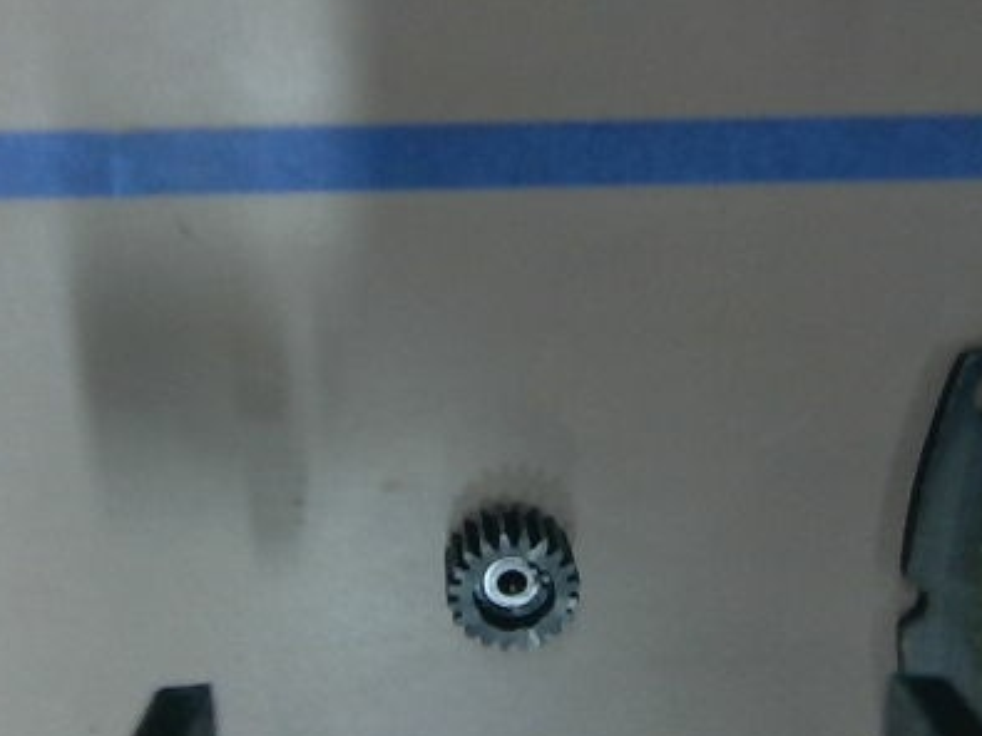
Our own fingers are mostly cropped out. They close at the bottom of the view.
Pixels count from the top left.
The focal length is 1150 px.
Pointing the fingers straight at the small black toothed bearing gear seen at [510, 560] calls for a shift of 0.3 cm left and 0.9 cm up.
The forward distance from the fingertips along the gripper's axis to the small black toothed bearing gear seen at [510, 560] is 3.8 cm.
